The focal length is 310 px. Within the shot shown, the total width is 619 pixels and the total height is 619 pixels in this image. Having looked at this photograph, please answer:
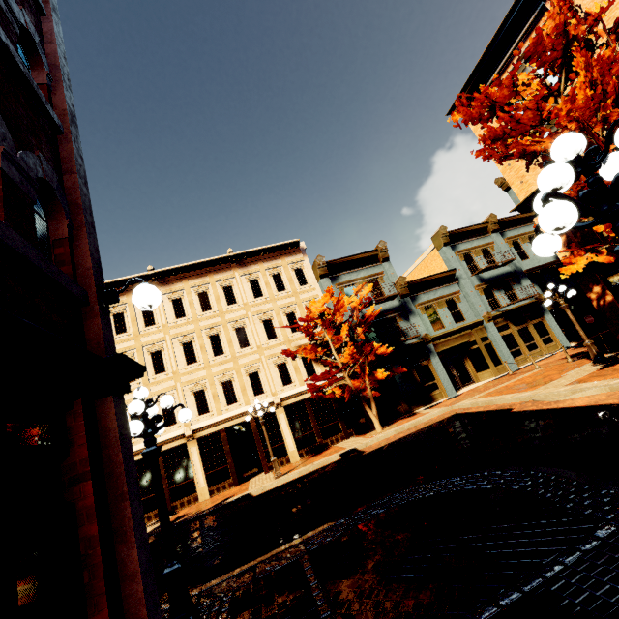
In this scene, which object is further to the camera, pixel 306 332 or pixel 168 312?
pixel 168 312

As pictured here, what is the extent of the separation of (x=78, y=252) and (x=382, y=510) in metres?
7.02

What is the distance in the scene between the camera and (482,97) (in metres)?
10.1

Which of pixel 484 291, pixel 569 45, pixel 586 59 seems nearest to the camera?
pixel 586 59

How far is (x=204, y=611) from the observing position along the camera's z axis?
193 inches

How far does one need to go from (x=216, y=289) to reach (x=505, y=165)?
58.5 feet

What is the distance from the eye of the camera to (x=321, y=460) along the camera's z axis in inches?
567

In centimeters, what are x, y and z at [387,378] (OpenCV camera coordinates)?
(444, 395, 1766)

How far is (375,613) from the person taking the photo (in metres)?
3.48

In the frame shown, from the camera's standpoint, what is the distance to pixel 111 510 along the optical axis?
8.88 feet

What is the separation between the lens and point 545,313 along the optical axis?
2289 centimetres

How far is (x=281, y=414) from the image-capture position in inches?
711

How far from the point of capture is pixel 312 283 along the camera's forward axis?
21516mm

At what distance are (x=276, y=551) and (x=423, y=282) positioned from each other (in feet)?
63.6

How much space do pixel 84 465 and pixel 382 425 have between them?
17569 millimetres

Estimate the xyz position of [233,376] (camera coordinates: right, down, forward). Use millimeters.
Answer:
(-4538, 4018, 18500)

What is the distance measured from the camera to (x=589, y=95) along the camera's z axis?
26.1 feet

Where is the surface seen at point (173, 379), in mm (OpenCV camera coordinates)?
(-7800, 4025, 17766)

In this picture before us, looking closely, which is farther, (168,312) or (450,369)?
(450,369)

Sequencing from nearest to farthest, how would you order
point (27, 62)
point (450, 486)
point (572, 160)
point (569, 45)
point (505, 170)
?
point (572, 160) < point (27, 62) < point (450, 486) < point (569, 45) < point (505, 170)

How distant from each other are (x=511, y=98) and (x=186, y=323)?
60.2ft

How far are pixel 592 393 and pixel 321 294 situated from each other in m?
14.8

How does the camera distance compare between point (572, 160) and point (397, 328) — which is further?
point (397, 328)
